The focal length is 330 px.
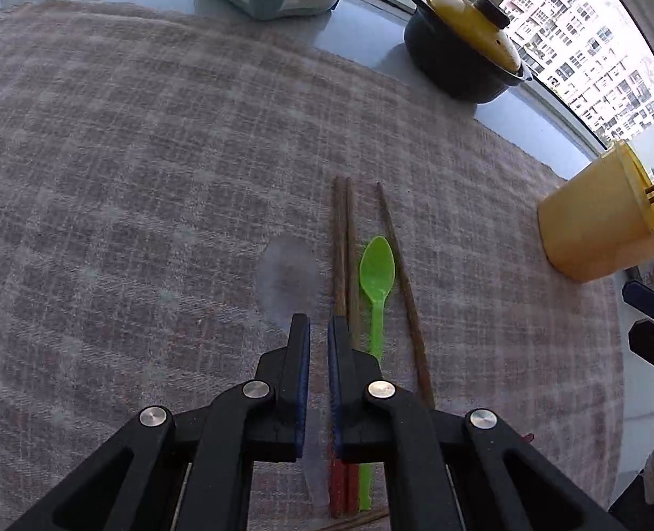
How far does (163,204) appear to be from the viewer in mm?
173

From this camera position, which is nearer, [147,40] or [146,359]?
[146,359]

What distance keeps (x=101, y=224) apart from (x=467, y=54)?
362 millimetres

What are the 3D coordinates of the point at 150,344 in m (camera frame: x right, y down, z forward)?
(-0.089, 0.042, 0.148)

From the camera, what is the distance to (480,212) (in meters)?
0.282

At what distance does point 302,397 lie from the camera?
81mm

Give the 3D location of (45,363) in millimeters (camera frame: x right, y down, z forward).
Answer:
(-145, 55, 119)

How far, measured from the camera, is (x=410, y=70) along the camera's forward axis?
1.075ft

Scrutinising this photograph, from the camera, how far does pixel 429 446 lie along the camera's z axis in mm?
61

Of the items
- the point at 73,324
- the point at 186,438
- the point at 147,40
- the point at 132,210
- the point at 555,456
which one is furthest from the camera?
the point at 555,456

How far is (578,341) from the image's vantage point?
0.975ft

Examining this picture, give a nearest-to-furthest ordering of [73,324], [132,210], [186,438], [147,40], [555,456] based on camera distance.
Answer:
[186,438], [73,324], [132,210], [147,40], [555,456]

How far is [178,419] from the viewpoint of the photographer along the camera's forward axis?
7.1 cm

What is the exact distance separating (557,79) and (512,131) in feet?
1.033

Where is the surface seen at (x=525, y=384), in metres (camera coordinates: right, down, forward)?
(0.176, 0.109, 0.241)

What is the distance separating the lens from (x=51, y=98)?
0.154 metres

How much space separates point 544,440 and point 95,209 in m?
0.402

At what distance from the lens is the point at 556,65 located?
45.2 cm

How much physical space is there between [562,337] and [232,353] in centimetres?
32.5

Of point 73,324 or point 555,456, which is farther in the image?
point 555,456

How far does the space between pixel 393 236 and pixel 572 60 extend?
0.624 meters

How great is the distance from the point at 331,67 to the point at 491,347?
0.930ft

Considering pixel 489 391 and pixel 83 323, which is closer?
pixel 83 323
